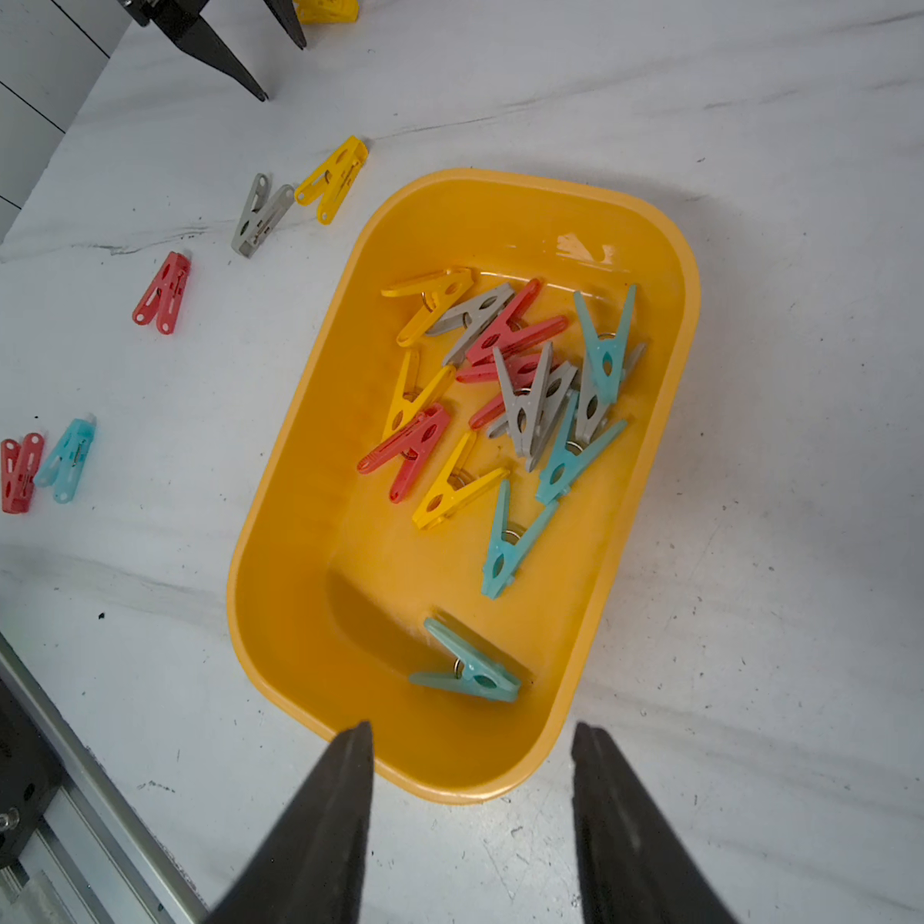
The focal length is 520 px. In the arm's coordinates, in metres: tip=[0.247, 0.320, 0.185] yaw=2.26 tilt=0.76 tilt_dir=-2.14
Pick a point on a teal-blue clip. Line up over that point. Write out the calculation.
Teal-blue clip: pixel (477, 678)
Where the gripper would land: (557, 683)
Error right in the picture ≈ -0.046 m
Error up in the picture ≈ -0.006 m
Picture right, in the arm's axes = (cos(yaw), sin(yaw)) = (cos(2.26), sin(2.26)) = (-0.636, 0.772)
Picture up, in the arm's axes = (-sin(yaw), cos(yaw)) = (-0.772, -0.636)
Move = error right × picture right + error up × picture up = -0.046 × (-0.636, 0.772) + (-0.006) × (-0.772, -0.636) = (0.034, -0.032) m
Goal = tip + move = (0.247, 0.320) + (0.034, -0.032) = (0.281, 0.288) m
Distance to move = √(0.034² + (-0.032)²) = 0.047 m
Already lined up (within 0.02 m)? 0.047 ≥ 0.02, so no
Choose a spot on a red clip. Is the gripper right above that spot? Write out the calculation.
Red clip: pixel (159, 306)
Where the gripper would land: (557, 683)
Error right in the picture ≈ -0.285 m
Error up in the picture ≈ 0.220 m
Picture right, in the arm's axes = (cos(yaw), sin(yaw)) = (cos(2.26), sin(2.26)) = (-0.636, 0.772)
Picture up, in the arm's axes = (-sin(yaw), cos(yaw)) = (-0.772, -0.636)
Move = error right × picture right + error up × picture up = -0.285 × (-0.636, 0.772) + 0.220 × (-0.772, -0.636) = (0.011, -0.360) m
Goal = tip + move = (0.247, 0.320) + (0.011, -0.360) = (0.258, -0.040) m
Distance to move = √(0.011² + (-0.360)²) = 0.360 m
Lined up (within 0.02 m)? 0.360 ≥ 0.02, so no
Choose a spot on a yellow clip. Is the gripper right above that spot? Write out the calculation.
Yellow clip: pixel (333, 178)
Where the gripper would land: (557, 683)
Error right in the picture ≈ -0.147 m
Error up in the picture ≈ 0.287 m
Picture right, in the arm's axes = (cos(yaw), sin(yaw)) = (cos(2.26), sin(2.26)) = (-0.636, 0.772)
Picture up, in the arm's axes = (-sin(yaw), cos(yaw)) = (-0.772, -0.636)
Move = error right × picture right + error up × picture up = -0.147 × (-0.636, 0.772) + 0.287 × (-0.772, -0.636) = (-0.128, -0.296) m
Goal = tip + move = (0.247, 0.320) + (-0.128, -0.296) = (0.119, 0.024) m
Distance to move = √((-0.128)² + (-0.296)²) = 0.322 m
Lined up (within 0.02 m)? 0.322 ≥ 0.02, so no
